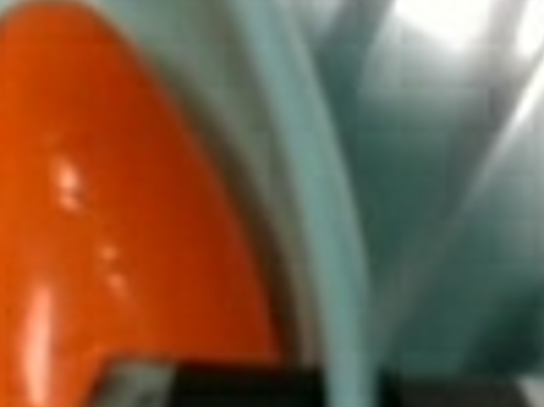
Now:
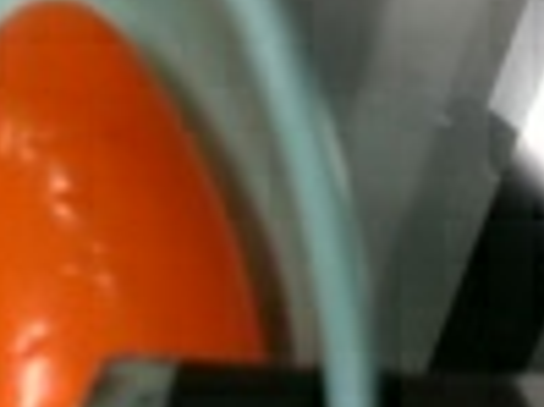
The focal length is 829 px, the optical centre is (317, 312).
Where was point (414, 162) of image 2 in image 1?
out of view
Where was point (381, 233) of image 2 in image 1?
out of view
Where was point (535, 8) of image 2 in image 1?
out of view
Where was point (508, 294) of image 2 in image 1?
out of view
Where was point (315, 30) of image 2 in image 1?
out of view
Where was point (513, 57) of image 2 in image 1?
out of view
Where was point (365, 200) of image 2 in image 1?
out of view
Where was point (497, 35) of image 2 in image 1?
out of view
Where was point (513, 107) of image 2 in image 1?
out of view
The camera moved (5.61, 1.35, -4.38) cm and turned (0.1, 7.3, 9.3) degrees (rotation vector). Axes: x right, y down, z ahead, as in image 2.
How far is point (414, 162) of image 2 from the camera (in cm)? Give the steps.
Same point in image 1: out of view, so can't triangulate
Depth by eye ≈ 18.9 cm
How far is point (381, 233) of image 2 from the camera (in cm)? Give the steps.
Same point in image 1: out of view, so can't triangulate
Depth by eye ≈ 19.4 cm
